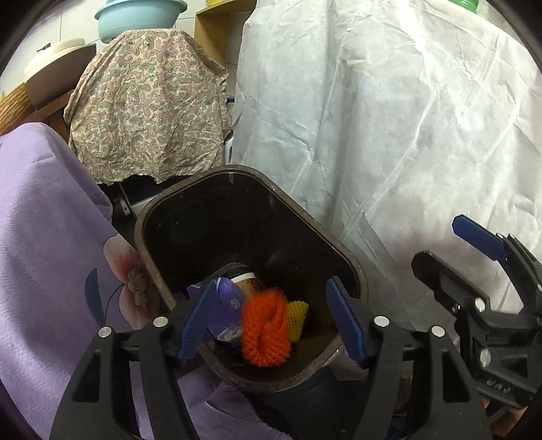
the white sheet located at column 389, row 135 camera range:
195 mm
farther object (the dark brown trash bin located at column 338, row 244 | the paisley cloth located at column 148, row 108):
the paisley cloth
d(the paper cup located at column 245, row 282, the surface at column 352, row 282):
258 mm
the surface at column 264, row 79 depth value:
331 mm
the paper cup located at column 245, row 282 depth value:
438 mm
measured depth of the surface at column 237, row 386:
148 mm
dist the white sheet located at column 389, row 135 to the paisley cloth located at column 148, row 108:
628 mm
